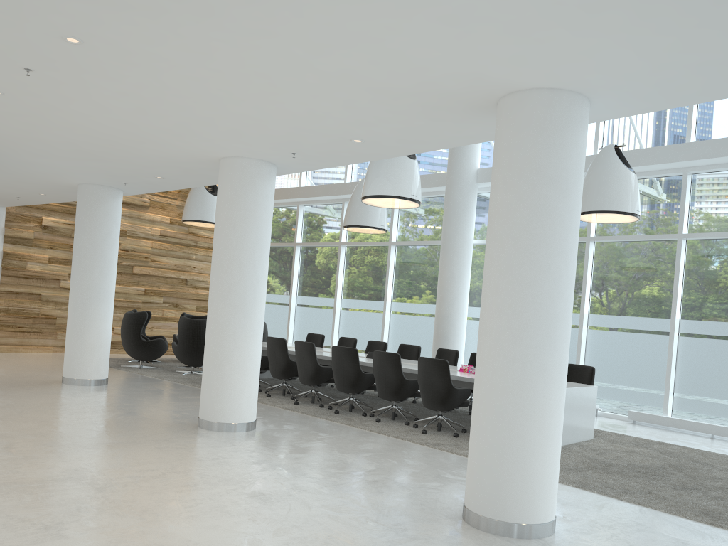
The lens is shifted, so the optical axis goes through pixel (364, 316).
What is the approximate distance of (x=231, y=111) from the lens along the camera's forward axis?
5458 millimetres

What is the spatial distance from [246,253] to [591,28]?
457 cm

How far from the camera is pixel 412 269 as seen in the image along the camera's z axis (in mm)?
14447

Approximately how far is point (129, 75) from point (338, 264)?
11045mm

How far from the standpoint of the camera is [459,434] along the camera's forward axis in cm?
810

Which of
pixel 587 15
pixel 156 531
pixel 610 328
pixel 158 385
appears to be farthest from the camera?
pixel 610 328

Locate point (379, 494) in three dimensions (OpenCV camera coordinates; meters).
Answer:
(0.12, 1.44, 5.12)

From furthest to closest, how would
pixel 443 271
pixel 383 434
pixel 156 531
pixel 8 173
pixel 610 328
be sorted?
pixel 443 271, pixel 610 328, pixel 8 173, pixel 383 434, pixel 156 531

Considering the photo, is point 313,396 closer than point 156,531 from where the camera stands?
No

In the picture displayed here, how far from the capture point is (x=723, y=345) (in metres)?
9.94

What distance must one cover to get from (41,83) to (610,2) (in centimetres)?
434

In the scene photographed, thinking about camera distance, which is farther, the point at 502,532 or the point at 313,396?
the point at 313,396

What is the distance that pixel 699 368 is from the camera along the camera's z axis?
10.2 m

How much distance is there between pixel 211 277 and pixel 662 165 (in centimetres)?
760

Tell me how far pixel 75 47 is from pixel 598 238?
9.38m

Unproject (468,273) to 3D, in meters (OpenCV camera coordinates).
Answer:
(2.12, -0.88, 12.76)

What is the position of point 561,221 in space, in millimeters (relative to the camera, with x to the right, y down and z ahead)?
(1360, -657, 4347)

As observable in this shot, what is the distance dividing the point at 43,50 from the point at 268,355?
20.9 feet

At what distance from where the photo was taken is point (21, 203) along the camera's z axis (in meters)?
12.6

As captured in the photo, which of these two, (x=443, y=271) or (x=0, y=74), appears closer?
(x=0, y=74)

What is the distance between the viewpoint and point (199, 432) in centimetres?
696

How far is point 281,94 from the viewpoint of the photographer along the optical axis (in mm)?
4916

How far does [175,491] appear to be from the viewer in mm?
4750
